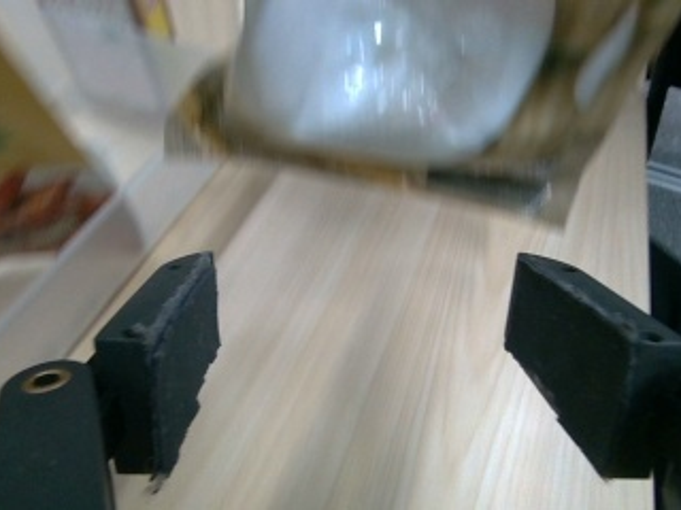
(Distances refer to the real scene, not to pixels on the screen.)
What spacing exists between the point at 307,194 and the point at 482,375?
0.123m

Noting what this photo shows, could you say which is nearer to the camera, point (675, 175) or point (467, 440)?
point (467, 440)

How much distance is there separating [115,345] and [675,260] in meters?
0.373

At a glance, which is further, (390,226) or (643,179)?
(643,179)

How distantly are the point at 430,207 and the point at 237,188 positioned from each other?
10.2 cm

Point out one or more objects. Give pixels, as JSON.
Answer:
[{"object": "blurred bag", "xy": [394, 73]}]

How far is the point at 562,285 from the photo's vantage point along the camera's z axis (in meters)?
0.086

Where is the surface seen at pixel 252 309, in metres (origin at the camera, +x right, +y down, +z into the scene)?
(-0.038, 0.023, 0.199)

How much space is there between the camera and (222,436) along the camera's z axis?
167mm

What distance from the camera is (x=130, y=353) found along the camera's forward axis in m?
0.065

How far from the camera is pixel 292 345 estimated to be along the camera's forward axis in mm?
191

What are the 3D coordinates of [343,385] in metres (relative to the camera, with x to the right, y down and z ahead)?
(0.001, 0.052, 0.182)

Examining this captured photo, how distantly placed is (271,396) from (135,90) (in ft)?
0.582

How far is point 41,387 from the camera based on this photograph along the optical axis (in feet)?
0.208

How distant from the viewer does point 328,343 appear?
193 mm

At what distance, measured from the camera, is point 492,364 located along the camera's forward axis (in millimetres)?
193

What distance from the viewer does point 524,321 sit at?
0.320 feet

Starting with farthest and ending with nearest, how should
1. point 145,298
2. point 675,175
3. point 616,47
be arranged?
point 675,175 > point 616,47 > point 145,298
